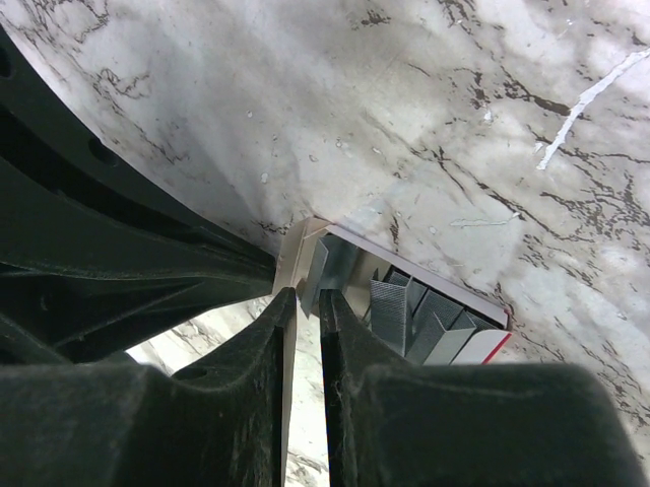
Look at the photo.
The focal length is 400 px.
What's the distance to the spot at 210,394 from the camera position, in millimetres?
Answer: From where the picture was taken, the spot at 210,394 is about 42mm away.
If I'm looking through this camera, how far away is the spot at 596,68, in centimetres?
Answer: From where the picture was taken, the spot at 596,68 is about 9.0cm away.
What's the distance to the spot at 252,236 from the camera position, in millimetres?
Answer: The estimated depth of the spot at 252,236 from the camera is 170mm.
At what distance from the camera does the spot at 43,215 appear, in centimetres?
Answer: Relative to the camera, the spot at 43,215 sits at a depth of 8.9cm.
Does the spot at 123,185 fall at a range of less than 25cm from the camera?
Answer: yes
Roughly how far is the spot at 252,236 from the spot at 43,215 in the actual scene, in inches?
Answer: In the real scene, the spot at 252,236 and the spot at 43,215 are separated by 3.4in, point to point.
